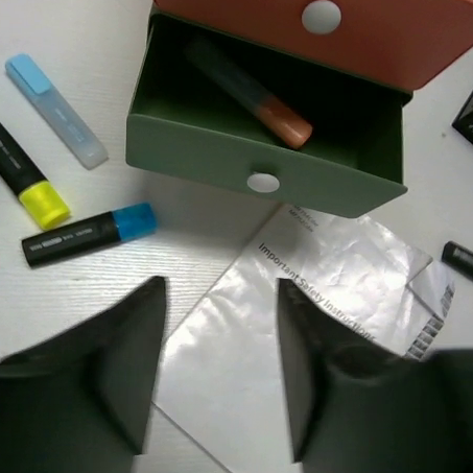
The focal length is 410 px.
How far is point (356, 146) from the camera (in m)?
0.34
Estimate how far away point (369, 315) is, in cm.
37.7
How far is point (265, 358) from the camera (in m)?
0.35
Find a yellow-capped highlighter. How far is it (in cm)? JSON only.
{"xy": [28, 184], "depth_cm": 32.5}
